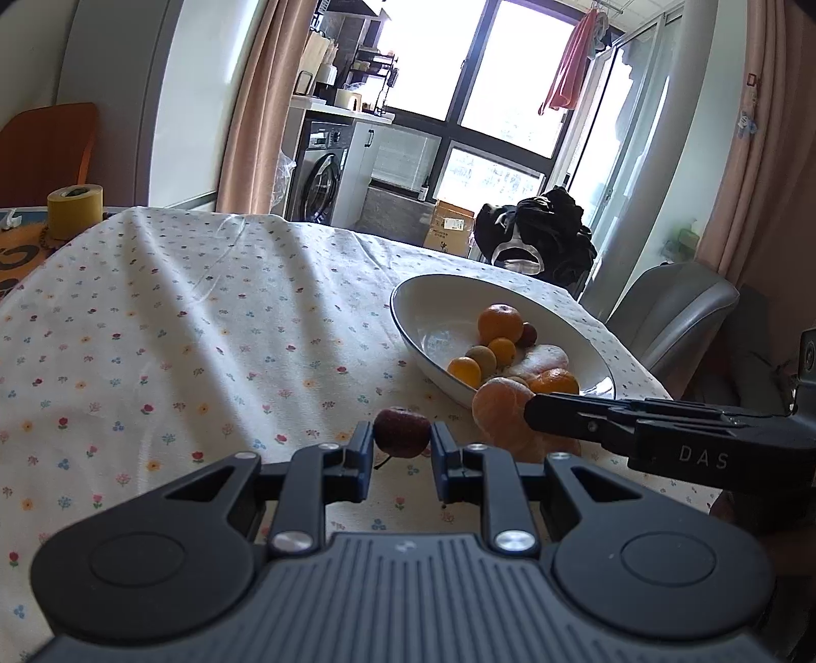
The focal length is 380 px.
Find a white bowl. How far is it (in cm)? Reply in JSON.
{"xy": [434, 309], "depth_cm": 35.1}
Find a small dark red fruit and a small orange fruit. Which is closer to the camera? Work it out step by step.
Small dark red fruit: pixel (401, 431), depth ≈ 14.0 cm
Small orange fruit: pixel (500, 321), depth ≈ 33.6 cm
Compare the depths: 14.0 < 33.6
Closer: small dark red fruit
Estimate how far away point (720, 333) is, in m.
1.08
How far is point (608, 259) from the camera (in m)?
1.24
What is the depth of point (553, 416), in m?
0.17
